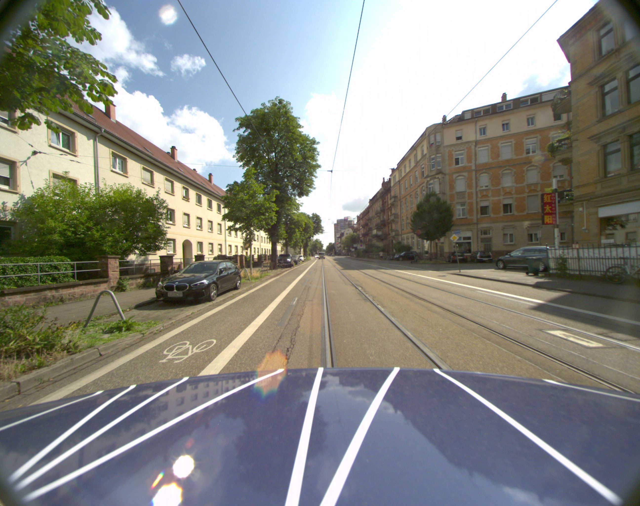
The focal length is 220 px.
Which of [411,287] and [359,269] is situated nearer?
[411,287]

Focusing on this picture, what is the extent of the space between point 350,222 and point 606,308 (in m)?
48.0

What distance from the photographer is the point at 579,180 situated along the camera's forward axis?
14.7 metres

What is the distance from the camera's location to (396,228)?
51.9 m

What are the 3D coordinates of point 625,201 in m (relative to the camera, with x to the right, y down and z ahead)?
(16.86, -3.00, 12.45)

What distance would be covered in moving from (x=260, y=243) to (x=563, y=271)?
50.8 meters

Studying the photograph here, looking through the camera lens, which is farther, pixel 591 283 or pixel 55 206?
pixel 55 206

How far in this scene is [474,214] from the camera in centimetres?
3170

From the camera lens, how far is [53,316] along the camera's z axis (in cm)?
656

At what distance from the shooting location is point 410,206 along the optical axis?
141 feet

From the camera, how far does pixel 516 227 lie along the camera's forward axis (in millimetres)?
29995

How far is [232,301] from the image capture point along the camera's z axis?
8.88 m

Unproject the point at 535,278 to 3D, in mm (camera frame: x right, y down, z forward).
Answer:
(11035, 1176, 11575)

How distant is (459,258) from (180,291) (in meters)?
29.2

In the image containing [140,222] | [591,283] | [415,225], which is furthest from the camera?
[415,225]

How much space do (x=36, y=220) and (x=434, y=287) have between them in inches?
717

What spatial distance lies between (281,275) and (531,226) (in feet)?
109

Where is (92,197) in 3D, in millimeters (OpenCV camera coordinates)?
(-12872, -3251, 12626)

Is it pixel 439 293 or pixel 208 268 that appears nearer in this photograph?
pixel 439 293

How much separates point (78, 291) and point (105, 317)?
10.6 feet

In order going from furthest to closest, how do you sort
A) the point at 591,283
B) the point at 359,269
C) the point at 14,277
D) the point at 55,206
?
1. the point at 359,269
2. the point at 55,206
3. the point at 591,283
4. the point at 14,277

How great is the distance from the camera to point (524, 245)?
29.8m

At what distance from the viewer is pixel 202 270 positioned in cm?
956
